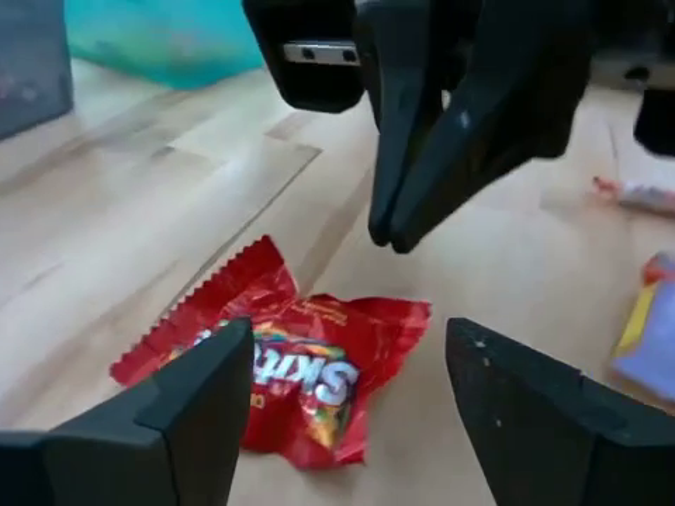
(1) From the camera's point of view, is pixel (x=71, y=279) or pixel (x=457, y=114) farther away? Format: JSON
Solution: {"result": "pixel (x=71, y=279)"}
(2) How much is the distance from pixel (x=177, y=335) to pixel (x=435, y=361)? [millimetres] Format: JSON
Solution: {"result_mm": 88}
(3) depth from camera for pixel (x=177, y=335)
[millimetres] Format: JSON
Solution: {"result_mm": 147}
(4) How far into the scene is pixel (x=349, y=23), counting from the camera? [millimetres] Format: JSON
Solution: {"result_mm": 183}
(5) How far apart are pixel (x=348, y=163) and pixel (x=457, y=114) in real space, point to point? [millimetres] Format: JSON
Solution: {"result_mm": 147}
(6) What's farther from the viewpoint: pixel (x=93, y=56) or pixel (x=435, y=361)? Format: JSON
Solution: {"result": "pixel (x=93, y=56)"}
